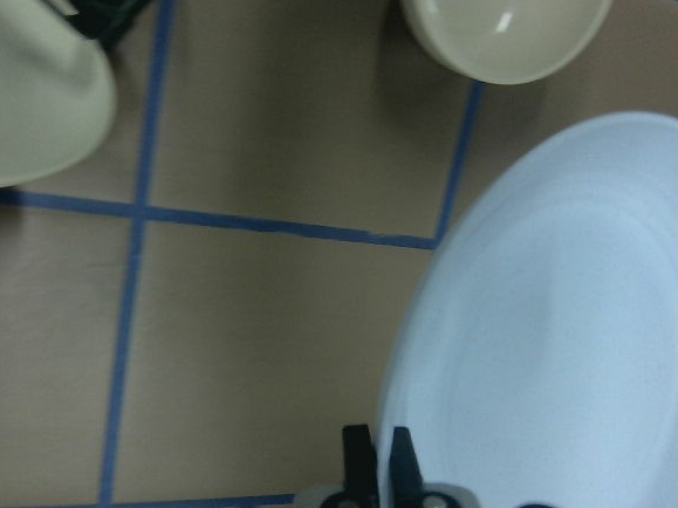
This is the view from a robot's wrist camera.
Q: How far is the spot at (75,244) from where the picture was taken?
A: 37.4 cm
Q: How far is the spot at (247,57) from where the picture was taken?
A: 38.0 cm
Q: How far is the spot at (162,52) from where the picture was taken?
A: 36.3 cm
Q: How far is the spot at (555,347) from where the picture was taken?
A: 20.4 cm
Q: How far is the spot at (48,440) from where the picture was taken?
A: 40.0 cm
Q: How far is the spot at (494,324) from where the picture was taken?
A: 19.2 cm
